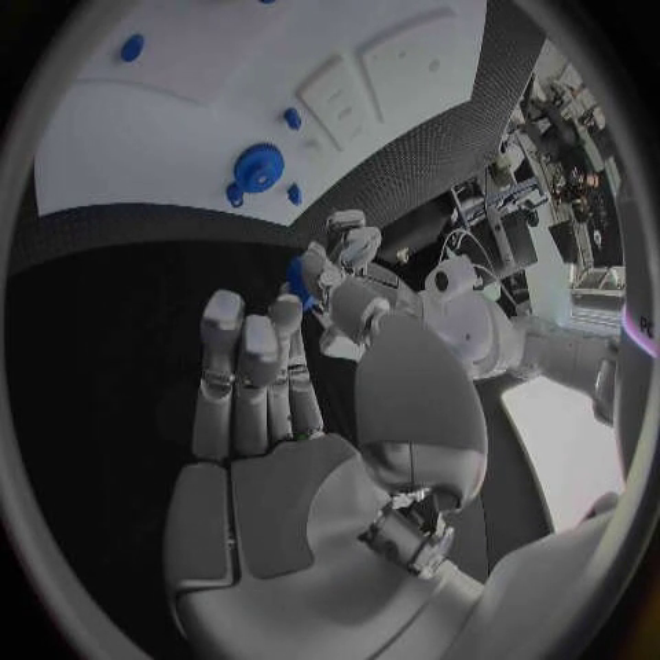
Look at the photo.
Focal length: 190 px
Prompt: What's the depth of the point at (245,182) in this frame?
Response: 17.7 centimetres

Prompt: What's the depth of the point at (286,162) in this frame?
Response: 20.0 centimetres

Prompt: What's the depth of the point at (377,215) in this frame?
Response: 51.5 centimetres

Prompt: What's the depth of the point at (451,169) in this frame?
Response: 35.9 centimetres

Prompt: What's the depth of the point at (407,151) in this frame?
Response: 26.3 centimetres

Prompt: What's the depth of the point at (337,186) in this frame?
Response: 30.1 centimetres

